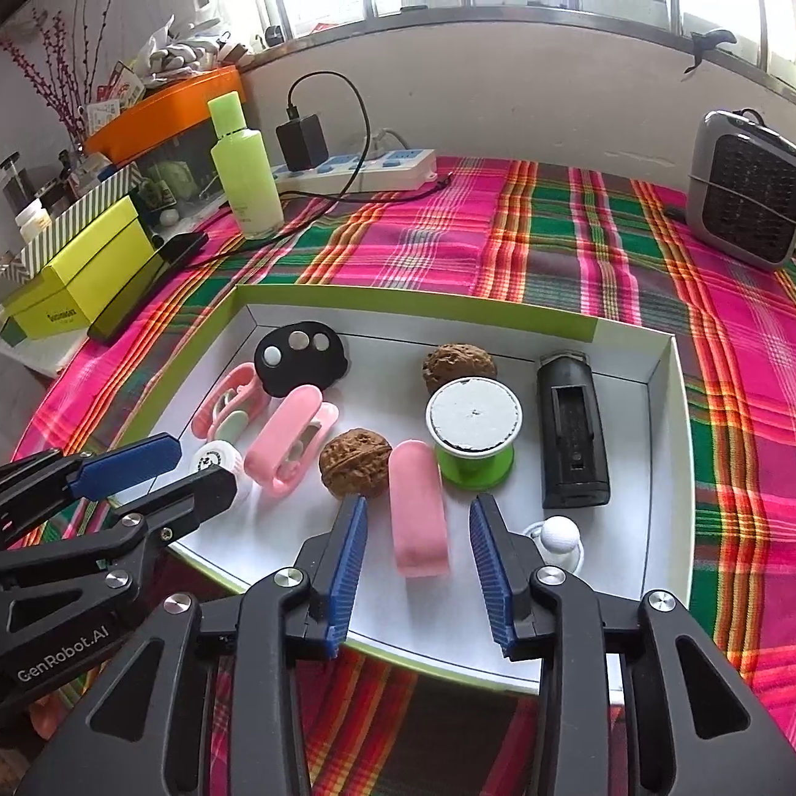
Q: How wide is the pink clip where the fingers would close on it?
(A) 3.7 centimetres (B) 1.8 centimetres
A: (B) 1.8 centimetres
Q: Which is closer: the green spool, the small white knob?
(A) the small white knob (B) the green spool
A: (A) the small white knob
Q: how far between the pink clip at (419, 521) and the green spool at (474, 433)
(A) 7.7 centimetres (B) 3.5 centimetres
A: (B) 3.5 centimetres
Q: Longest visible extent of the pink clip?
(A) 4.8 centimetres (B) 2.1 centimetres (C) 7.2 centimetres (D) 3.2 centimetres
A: (A) 4.8 centimetres
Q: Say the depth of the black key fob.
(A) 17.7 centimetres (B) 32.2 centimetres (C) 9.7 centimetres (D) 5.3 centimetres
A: (A) 17.7 centimetres
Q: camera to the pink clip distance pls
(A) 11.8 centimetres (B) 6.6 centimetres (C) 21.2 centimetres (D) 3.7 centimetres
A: (A) 11.8 centimetres
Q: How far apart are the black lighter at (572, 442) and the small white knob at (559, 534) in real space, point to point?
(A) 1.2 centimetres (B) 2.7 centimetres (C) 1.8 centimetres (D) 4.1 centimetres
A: (D) 4.1 centimetres
